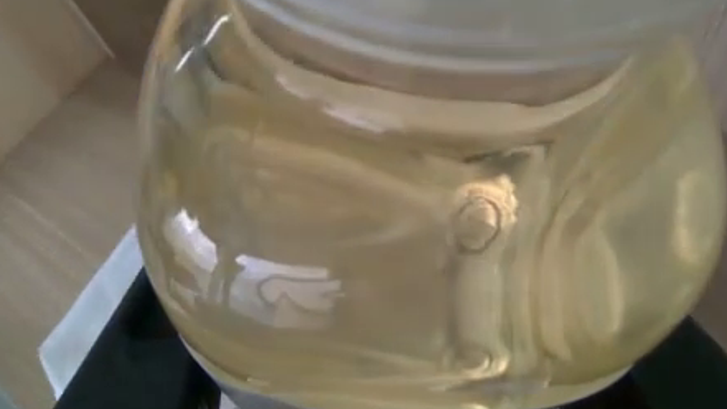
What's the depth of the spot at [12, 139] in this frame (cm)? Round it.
Somewhere near 58 centimetres.

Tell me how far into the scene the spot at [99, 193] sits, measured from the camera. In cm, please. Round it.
Roughly 55 centimetres from the viewpoint.

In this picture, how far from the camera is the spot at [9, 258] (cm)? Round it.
52 centimetres from the camera.

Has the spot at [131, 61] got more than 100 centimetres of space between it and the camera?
No

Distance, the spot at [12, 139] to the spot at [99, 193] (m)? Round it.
Straight line: 0.14 metres.

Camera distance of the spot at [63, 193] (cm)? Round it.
56 centimetres.

